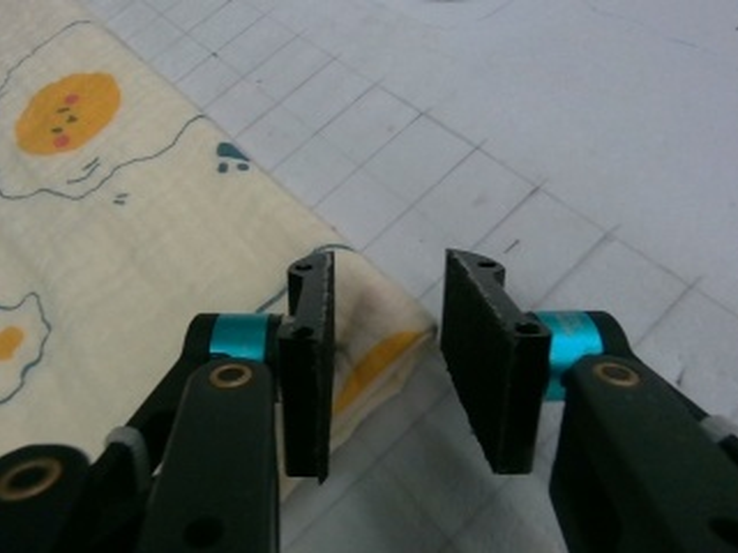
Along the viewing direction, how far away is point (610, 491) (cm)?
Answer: Approx. 5.7 cm.
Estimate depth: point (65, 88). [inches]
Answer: Approx. 6.9 in.
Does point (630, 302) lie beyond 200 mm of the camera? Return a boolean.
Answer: False
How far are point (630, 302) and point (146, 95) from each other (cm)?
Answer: Approx. 15.7 cm.
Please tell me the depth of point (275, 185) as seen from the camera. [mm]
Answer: Approx. 138 mm.
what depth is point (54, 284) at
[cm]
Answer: Approx. 13.6 cm.
